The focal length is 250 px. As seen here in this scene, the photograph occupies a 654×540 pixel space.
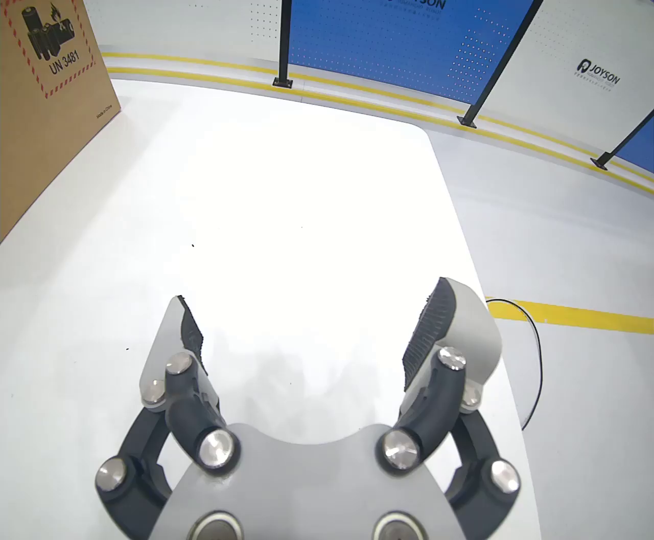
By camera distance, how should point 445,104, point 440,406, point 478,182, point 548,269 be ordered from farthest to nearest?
point 445,104 > point 478,182 > point 548,269 > point 440,406

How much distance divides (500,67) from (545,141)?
2.761 feet

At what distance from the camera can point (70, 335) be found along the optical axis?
17.2 cm

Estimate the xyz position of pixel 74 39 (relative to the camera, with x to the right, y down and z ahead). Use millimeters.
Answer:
(-253, -243, 219)

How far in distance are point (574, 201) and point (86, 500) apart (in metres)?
2.510

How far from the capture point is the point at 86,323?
0.178 meters

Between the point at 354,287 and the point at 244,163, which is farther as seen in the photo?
the point at 244,163

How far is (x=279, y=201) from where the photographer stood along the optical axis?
0.865 ft

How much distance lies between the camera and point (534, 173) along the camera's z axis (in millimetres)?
1690

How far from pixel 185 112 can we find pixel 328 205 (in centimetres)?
25.2

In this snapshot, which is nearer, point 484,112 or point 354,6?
point 354,6

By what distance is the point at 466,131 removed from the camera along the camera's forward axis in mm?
1875

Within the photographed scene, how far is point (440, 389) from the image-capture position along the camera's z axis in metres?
0.070

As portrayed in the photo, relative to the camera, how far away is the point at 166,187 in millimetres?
255

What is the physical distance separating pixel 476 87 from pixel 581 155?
4.095 ft

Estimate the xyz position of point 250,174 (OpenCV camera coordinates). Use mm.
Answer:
(-80, -110, 281)

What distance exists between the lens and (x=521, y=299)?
1.041 meters

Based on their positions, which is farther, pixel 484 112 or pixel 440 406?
pixel 484 112

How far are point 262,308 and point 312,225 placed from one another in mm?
99

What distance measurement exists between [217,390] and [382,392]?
0.114 metres

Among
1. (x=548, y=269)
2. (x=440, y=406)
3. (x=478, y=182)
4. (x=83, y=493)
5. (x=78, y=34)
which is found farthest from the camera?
(x=478, y=182)

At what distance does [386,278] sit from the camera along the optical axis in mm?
230

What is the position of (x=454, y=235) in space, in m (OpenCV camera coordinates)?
(0.150, -0.039, 0.271)
